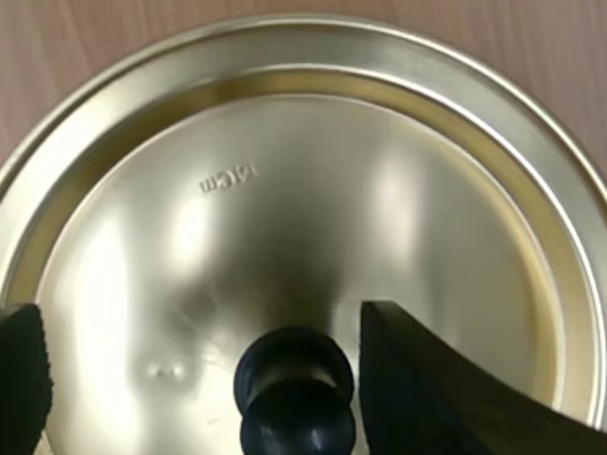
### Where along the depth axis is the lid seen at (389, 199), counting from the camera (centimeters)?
14.9 centimetres

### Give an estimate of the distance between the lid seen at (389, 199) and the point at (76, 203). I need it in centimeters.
7.3 centimetres

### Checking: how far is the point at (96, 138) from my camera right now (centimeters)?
14.2 centimetres

